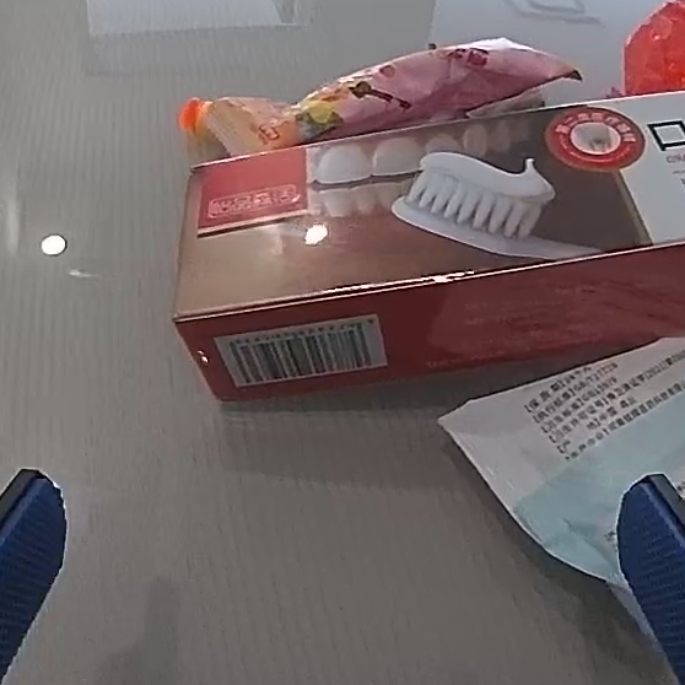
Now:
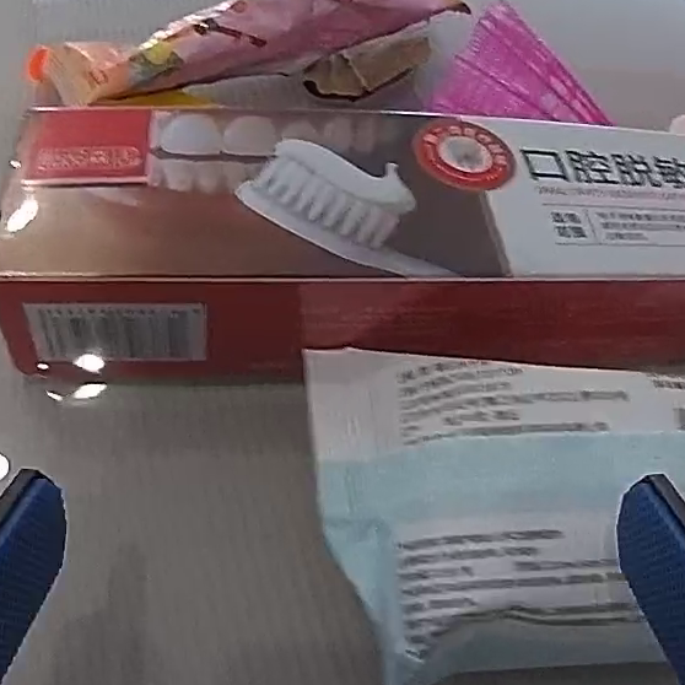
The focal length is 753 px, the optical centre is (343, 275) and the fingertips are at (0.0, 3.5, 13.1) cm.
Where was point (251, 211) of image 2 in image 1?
[406, 224]
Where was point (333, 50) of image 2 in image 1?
[466, 107]
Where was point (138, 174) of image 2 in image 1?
[299, 208]
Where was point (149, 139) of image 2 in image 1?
[306, 174]
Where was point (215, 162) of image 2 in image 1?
[368, 185]
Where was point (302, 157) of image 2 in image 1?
[446, 168]
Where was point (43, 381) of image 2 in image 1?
[238, 406]
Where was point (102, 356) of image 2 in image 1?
[293, 375]
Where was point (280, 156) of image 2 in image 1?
[426, 170]
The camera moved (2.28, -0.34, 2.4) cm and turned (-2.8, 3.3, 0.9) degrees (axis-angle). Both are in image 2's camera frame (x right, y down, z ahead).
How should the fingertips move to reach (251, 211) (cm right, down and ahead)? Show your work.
Same point in image 1: (406, 224)
Lens distortion: small
With the camera's turn undone = (406, 224) rotated by (2.8, -3.3, -0.9) degrees = (362, 186)
Disparity in x = 362 - 251 = 111 px
Pixels from centre = 362 - 343 = 19 px
Depth = (focal length · move right - pixels from centre · move ahead) / disparity = (753 · 2.28 - 19 · 2.4) / 111 = (1716.84 - 45.6) / 111 = 1671.24 / 111 = 15.1 cm
Right of the camera = (x - centre x) · depth / focal length = (251 - 343) · 15.1 / 753 = -1.8 cm
Down from the camera = (y - centre y) · depth / focal length = (211 - 275) · 15.1 / 753 = -1.3 cm
Offset = (right, down, depth) - fingertips = (-1.8, -1.3, 15.1) - (0.0, 3.5, 13.1) = (-1.8, -4.8, 2.0) cm
Between the fingers? no
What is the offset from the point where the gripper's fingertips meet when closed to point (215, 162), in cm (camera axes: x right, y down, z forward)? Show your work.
Same point in image 1: (368, 185)
Lens distortion: small
With the camera's turn undone = (368, 185) rotated by (2.8, -3.3, -0.9) degrees = (323, 147)
Disparity in x = 323 - 215 = 108 px
Pixels from centre = 323 - 343 = -20 px
Depth = (focal length · move right - pixels from centre · move ahead) / disparity = (753 · 2.28 - (-20) · 2.4) / 108 = (1716.84 - (-48)) / 108 = 1764.84 / 108 = 16.3 cm
Right of the camera = (x - centre x) · depth / focal length = (215 - 343) · 16.3 / 753 = -2.8 cm
Down from the camera = (y - centre y) · depth / focal length = (162 - 275) · 16.3 / 753 = -2.4 cm
Offset = (right, down, depth) - fingertips = (-2.8, -2.4, 16.3) - (0.0, 3.5, 13.1) = (-2.8, -5.9, 3.2) cm
Between the fingers? no
